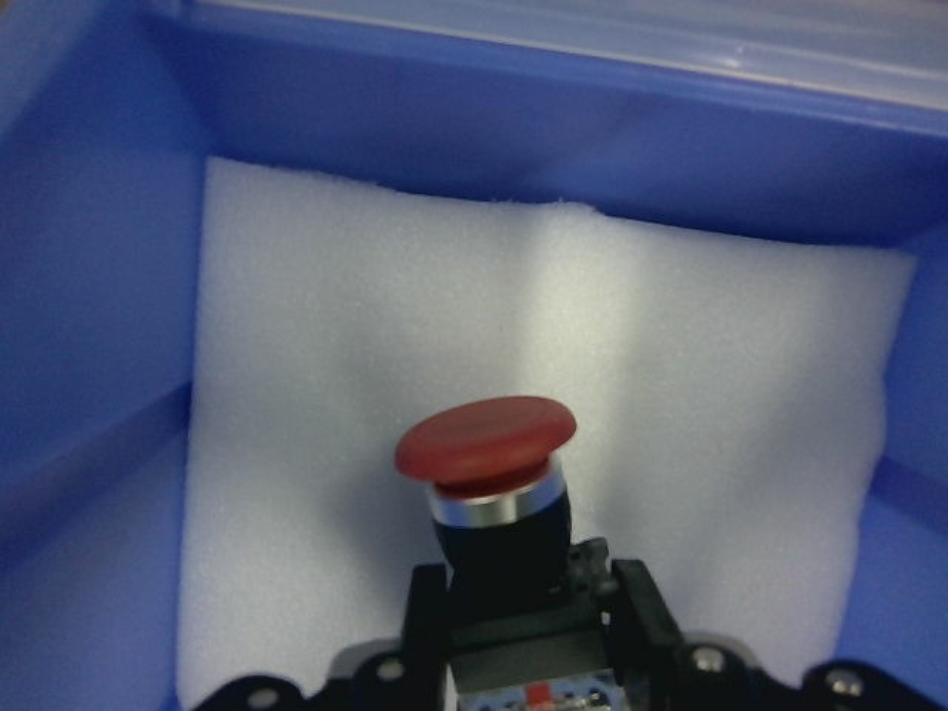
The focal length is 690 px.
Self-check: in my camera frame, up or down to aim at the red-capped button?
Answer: Go up to aim at the red-capped button.
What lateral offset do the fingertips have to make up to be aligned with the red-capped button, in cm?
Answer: Maybe 1.1 centimetres to the left.
